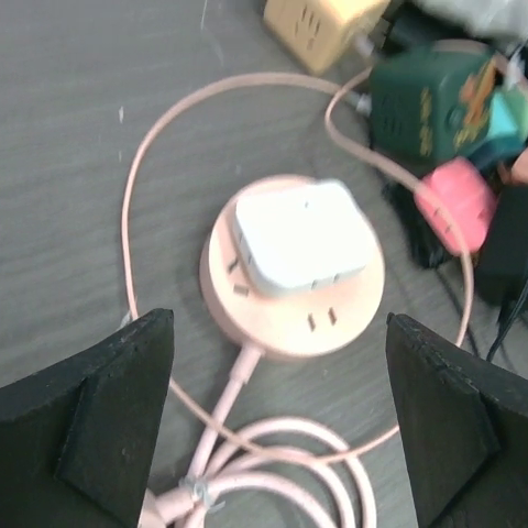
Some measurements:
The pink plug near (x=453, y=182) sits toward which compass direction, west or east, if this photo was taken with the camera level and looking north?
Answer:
east
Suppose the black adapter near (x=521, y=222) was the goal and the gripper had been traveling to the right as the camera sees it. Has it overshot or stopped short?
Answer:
stopped short
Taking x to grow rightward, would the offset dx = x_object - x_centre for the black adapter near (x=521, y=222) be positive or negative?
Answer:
positive
